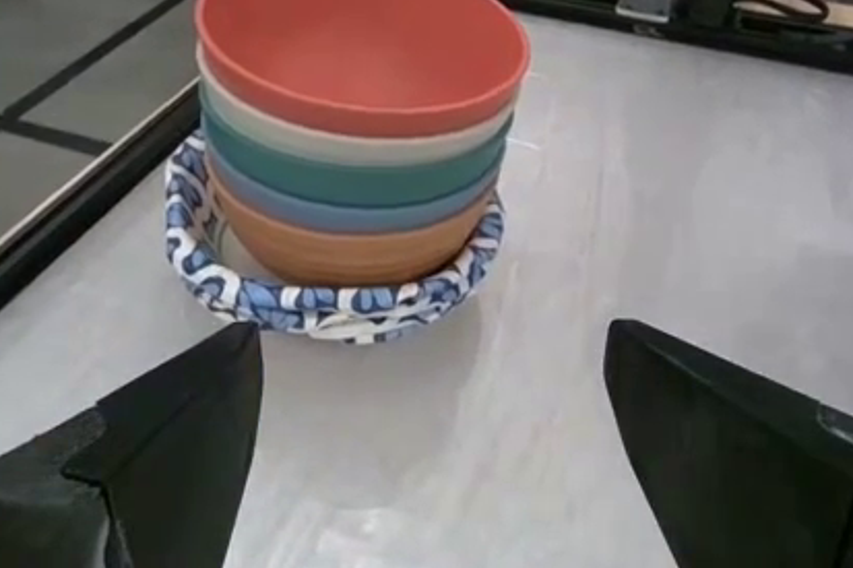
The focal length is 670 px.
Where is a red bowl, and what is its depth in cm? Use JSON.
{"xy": [358, 44], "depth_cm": 36.1}
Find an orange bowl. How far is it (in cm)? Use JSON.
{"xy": [312, 259], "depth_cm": 31.7}
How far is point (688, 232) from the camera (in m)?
0.464
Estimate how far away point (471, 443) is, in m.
0.332
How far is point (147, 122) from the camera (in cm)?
49.8
